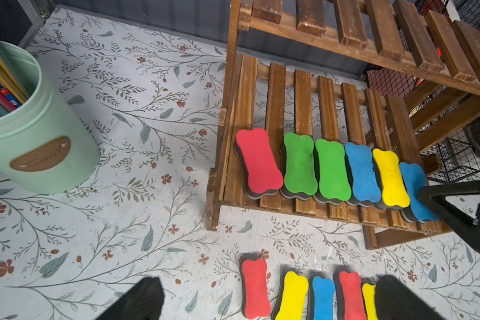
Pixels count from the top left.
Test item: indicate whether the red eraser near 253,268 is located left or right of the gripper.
left

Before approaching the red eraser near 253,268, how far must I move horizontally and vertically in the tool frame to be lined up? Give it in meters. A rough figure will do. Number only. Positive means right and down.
-0.02, 0.19

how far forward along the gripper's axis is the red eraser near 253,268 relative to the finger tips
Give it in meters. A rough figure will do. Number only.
0.17

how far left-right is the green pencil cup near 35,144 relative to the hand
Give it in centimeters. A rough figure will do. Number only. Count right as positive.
-25

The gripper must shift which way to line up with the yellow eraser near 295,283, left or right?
right

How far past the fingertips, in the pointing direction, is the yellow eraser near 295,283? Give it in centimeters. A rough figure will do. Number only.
16

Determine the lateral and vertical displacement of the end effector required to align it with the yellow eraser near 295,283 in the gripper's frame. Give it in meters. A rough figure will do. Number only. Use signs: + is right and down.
0.05, 0.22

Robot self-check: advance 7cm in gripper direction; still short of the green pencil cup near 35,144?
Yes.

